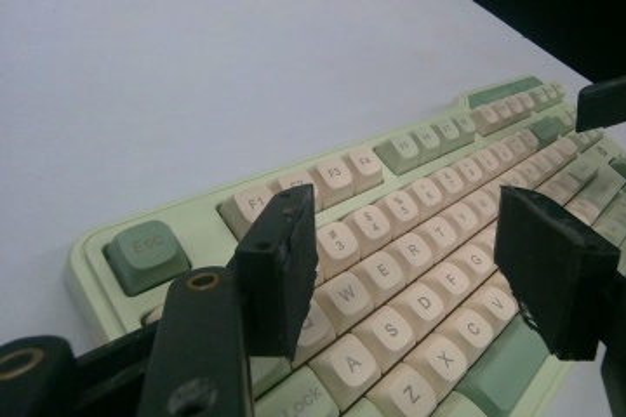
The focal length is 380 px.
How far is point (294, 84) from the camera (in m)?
0.266
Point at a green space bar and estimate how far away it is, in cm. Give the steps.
Pixel: (498, 377)
Opposite edges: (486, 352), (526, 384)
Apparent span = √((526 - 486)² + (384 - 352)²) = 51 px
Real span ≈ 1.8 cm
Distance = focal length × real span / apparent span = 380 × 1.8 / 51 = 13.4 cm
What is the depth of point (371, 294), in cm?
13.9
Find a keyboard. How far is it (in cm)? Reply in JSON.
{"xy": [418, 346], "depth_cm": 13.4}
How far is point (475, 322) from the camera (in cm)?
14.4
